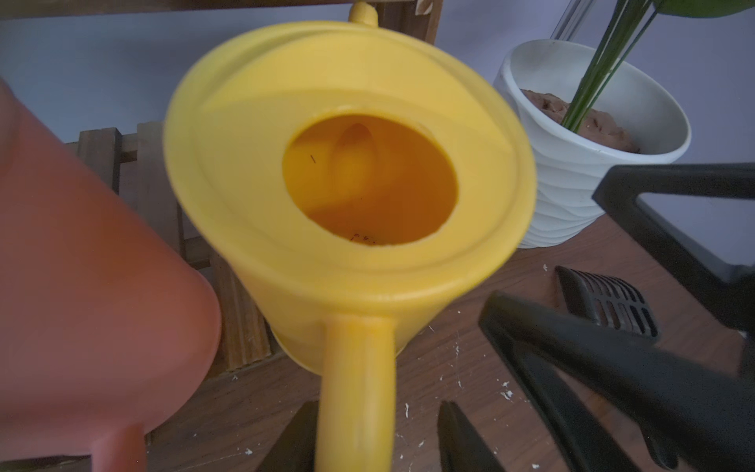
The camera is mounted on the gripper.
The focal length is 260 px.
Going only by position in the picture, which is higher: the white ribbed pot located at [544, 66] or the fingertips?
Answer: the white ribbed pot located at [544, 66]
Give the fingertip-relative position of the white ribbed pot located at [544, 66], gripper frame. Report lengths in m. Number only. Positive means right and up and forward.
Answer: (0.209, 0.126, 0.328)
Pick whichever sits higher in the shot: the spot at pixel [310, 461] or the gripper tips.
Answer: the gripper tips
